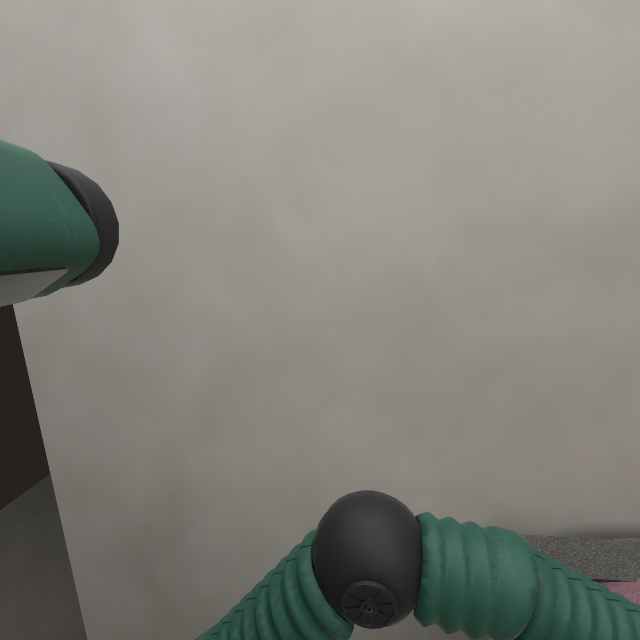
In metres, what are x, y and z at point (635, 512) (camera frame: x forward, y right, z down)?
(0.951, 0.802, 0.489)

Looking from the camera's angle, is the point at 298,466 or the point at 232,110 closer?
the point at 232,110

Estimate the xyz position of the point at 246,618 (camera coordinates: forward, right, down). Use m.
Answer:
(0.321, -0.063, 0.256)

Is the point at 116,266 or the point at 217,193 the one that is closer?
the point at 217,193

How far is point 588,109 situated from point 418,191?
0.375 metres

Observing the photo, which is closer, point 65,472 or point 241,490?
point 241,490

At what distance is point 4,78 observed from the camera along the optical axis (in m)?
0.937

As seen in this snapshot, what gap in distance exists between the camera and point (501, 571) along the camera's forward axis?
268 mm

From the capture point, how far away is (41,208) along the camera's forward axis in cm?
21.5

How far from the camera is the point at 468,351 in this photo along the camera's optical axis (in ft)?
3.028

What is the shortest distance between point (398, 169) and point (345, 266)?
9.91 inches

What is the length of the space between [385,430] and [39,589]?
5.633ft

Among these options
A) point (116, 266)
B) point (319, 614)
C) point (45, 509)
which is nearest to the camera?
point (319, 614)

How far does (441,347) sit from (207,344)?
0.612 m

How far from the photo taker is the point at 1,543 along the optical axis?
186.3 cm

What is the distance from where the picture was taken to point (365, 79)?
2.724 ft

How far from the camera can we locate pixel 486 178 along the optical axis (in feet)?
2.751

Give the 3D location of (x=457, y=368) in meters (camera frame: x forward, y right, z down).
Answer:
(0.935, 0.344, 0.121)

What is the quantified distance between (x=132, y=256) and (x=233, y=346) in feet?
1.169

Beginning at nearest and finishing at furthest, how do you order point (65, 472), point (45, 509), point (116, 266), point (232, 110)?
point (232, 110), point (116, 266), point (65, 472), point (45, 509)

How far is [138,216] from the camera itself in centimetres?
96.4

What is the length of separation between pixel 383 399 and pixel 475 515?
0.410 meters

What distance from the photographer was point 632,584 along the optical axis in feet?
2.630
